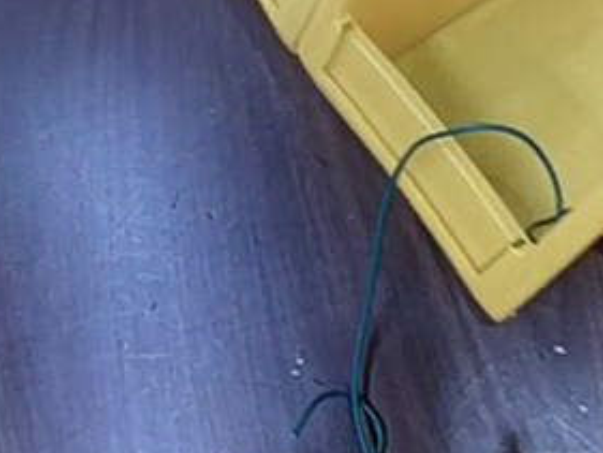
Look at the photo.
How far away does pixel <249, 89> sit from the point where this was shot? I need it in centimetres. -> About 29.2 cm.
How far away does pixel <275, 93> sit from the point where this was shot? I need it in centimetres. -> About 28.9 cm.
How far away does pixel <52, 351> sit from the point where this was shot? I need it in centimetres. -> About 27.9 cm.
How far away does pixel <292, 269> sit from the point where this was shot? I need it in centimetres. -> About 26.7 cm.
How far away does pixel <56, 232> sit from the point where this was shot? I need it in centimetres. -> About 29.4 cm.
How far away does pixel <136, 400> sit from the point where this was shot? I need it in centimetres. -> About 26.5 cm.
